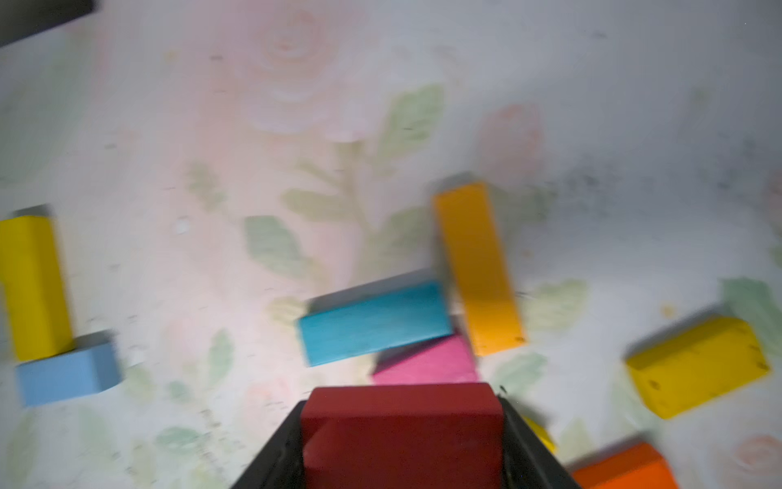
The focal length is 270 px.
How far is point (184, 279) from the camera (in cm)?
18.9
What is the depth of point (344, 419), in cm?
7.3
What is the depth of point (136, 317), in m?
0.194
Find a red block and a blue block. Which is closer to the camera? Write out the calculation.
Red block: pixel (384, 437), depth: about 7.3 cm
Blue block: pixel (400, 318), depth: about 16.2 cm
Depths: 7.3 < 16.2
Closer to the camera: red block
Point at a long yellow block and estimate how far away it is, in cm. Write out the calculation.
Location: (462, 206)
Endpoints: (454, 276), (504, 262)
Span in pixels = sqrt((504 - 454)^2 + (276 - 262)^2) = 52 px
Physical span: about 2.9 cm
Distance from the camera = focal length * physical span / span in pixels = 270 * 2.9 / 52 = 15.1 cm
